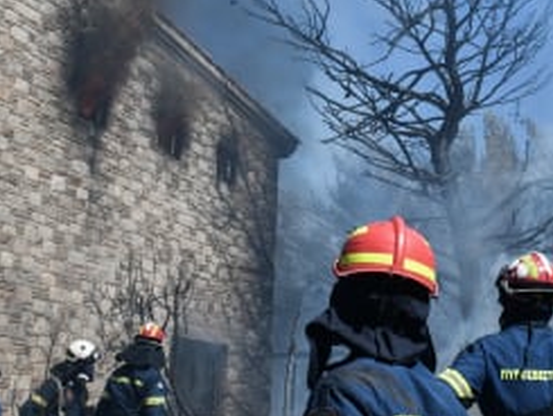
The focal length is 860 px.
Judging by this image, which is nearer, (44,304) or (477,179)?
(44,304)

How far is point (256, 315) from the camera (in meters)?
16.9

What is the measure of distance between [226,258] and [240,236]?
65 cm

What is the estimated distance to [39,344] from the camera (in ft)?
40.1

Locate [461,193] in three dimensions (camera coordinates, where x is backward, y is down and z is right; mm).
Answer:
(-17764, -310, 3843)

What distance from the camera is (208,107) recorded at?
1632cm

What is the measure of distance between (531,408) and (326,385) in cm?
192

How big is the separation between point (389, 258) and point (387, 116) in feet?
52.2

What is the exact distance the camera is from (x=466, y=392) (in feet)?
12.2

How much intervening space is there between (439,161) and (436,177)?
491 mm

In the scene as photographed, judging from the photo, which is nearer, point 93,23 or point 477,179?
point 93,23

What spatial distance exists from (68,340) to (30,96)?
11.7ft

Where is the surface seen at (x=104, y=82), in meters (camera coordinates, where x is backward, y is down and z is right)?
(-13.74, -2.00, -2.72)

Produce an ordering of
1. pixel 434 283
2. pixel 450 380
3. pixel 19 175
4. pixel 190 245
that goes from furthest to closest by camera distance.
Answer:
pixel 190 245 > pixel 19 175 > pixel 450 380 > pixel 434 283

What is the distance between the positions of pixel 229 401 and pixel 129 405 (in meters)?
7.24

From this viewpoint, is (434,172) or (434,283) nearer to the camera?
(434,283)

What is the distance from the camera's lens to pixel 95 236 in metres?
13.4

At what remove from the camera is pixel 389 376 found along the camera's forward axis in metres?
2.20

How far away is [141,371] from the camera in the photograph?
853cm

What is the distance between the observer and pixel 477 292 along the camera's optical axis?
17.7m

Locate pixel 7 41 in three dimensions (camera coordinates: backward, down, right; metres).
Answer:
(-12.23, -2.35, -3.79)

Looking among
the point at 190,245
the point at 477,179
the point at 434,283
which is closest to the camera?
the point at 434,283

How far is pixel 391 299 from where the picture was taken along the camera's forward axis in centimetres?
231
